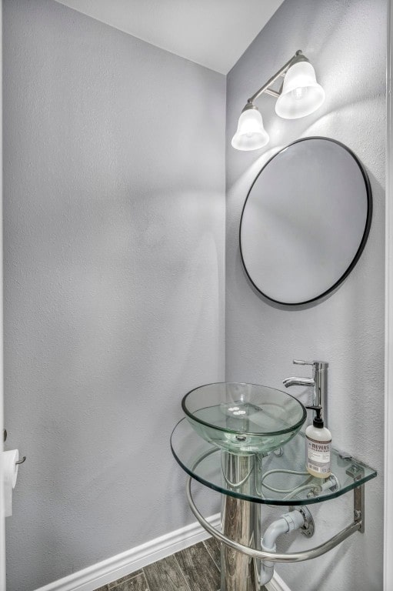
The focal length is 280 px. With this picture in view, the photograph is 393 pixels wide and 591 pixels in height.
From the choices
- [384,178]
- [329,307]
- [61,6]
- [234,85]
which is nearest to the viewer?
[384,178]

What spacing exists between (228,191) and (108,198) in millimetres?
607

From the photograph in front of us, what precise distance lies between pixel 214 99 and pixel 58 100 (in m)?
0.75

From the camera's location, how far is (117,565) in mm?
1206

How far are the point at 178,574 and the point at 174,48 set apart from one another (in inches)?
93.0

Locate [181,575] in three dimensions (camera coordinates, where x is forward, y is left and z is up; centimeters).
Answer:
(122, 7, -121)

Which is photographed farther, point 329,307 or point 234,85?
point 234,85

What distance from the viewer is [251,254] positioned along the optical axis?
1259mm

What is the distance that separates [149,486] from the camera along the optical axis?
1283mm

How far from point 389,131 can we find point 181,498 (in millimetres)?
1639

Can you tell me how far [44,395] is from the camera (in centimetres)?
109

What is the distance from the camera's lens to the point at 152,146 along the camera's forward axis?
4.22ft

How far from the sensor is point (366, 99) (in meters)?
0.81

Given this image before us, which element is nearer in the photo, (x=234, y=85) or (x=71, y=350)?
(x=71, y=350)

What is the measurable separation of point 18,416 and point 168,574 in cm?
95

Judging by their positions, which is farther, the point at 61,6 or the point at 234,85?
the point at 234,85

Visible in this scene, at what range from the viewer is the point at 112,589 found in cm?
117

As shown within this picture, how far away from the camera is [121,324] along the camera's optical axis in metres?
1.22

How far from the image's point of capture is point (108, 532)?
3.93ft

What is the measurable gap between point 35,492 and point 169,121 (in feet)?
5.42

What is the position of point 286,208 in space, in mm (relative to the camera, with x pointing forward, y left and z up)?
(1084, -346, 336)

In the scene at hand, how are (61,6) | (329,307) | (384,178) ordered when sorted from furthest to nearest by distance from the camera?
(61,6) > (329,307) > (384,178)

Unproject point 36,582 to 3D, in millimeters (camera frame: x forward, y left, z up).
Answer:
(1076, 611, -1094)
